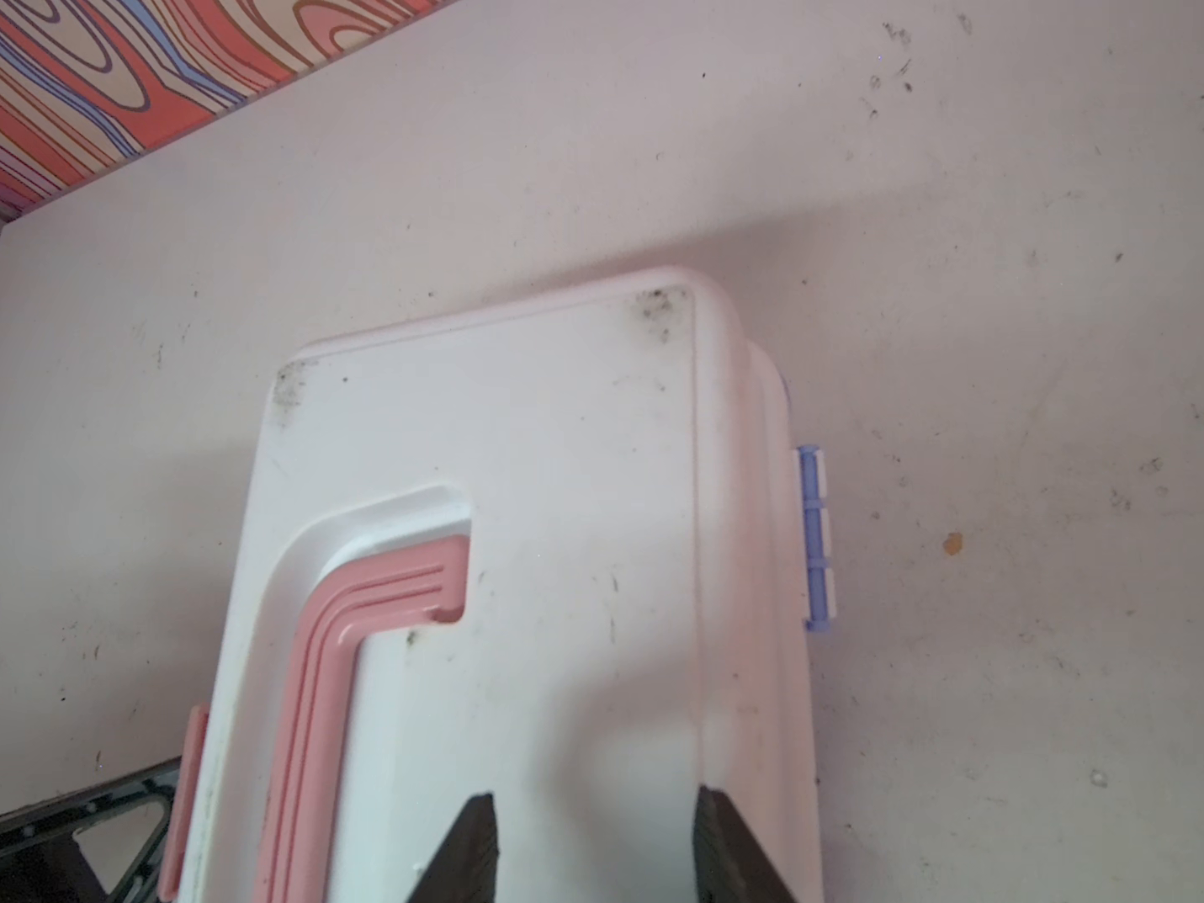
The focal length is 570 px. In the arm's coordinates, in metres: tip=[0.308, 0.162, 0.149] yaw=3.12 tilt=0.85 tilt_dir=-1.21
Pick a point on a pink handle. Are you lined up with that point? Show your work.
Pink handle: at (407, 586)
Going straight down, the gripper lands at: (604, 813)
Offset right in the image ≈ -0.052 m
Offset up in the image ≈ 0.044 m
Image right, in the arm's axes = (cos(yaw), sin(yaw)) = (cos(3.12), sin(3.12)) = (-1.000, 0.022)
Image up, in the arm's axes = (-sin(yaw), cos(yaw)) = (-0.022, -1.000)
Move = offset right × image right + offset up × image up = -0.052 × (-1.000, 0.022) + 0.044 × (-0.022, -1.000) = (0.051, -0.045) m
New position = tip + move = (0.308, 0.162) + (0.051, -0.045) = (0.359, 0.117) m
Length of the move = √(0.051² + (-0.045)²) = 0.068 m
Lined up (within 0.02 m)? 0.068 ≥ 0.02, so no
